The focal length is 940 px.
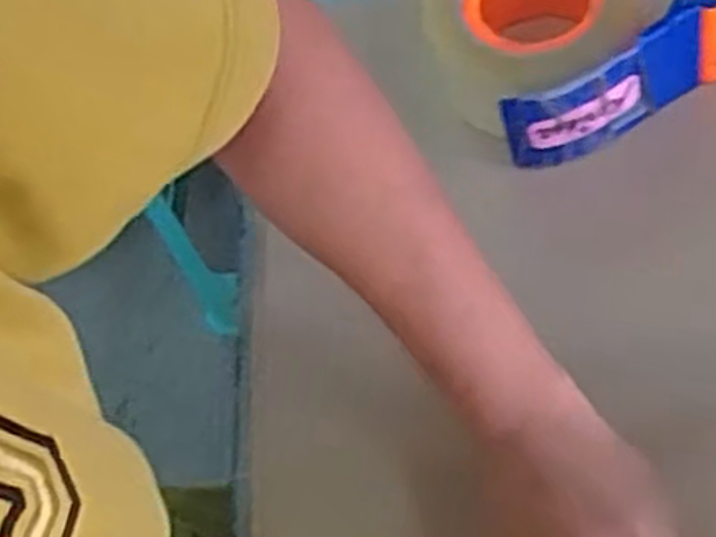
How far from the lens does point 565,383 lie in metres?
0.395

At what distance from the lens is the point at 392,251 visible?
390 millimetres

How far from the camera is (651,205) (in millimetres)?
495

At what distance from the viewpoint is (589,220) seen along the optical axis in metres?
0.500

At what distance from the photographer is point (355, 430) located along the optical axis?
46.3 centimetres

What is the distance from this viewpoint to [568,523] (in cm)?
34.9

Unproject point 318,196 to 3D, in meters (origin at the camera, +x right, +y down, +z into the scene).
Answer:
(-0.011, -0.028, 0.392)

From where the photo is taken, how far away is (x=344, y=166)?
0.383 meters

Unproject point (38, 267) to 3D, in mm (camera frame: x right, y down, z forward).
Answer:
(-88, 1, 314)

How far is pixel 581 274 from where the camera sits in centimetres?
48.2

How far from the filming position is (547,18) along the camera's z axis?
0.526 m

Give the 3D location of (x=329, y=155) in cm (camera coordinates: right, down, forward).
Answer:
(-0.6, -4.3, 38.3)

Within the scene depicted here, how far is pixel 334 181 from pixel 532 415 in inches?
4.82
